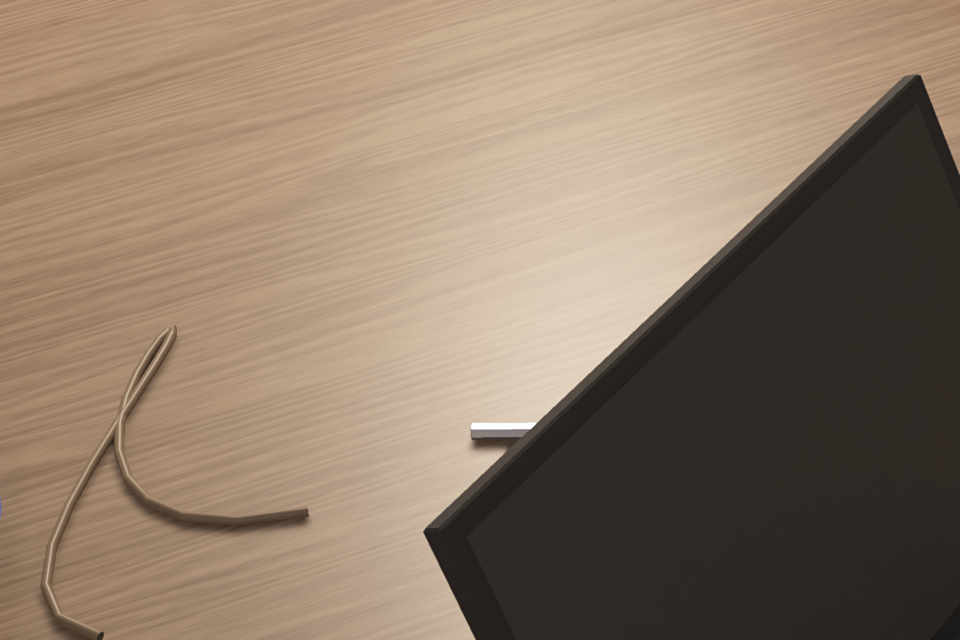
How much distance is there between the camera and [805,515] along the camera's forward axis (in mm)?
1071

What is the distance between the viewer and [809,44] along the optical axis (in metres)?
1.509

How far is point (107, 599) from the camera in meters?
1.200

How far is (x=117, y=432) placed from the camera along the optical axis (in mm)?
1280

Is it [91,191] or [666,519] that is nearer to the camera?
[666,519]

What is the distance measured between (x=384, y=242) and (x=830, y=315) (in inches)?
13.95

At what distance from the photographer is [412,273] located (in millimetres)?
1369

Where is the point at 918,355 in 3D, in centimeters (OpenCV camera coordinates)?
(17.2, 1.4, 112.5)

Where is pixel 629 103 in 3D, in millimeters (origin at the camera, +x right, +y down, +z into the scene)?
(77, -112, 1475)

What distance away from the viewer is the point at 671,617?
3.330ft

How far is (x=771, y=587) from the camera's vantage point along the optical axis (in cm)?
105.5

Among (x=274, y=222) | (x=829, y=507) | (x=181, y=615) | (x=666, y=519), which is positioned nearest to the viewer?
(x=666, y=519)

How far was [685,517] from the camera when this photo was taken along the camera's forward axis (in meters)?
1.023

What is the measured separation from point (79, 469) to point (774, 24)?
18.84 inches

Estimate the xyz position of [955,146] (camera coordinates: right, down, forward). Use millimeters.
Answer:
(237, -86, 1426)

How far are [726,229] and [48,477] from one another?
35.0 cm

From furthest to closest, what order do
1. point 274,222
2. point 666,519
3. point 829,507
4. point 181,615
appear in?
point 274,222, point 181,615, point 829,507, point 666,519

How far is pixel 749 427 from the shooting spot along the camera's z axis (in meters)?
1.050

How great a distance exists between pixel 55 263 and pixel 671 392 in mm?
466

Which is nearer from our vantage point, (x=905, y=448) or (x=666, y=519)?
(x=666, y=519)

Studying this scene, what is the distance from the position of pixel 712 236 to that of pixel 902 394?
0.276 metres

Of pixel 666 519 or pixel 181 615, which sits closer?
pixel 666 519

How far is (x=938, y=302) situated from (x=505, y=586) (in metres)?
0.267
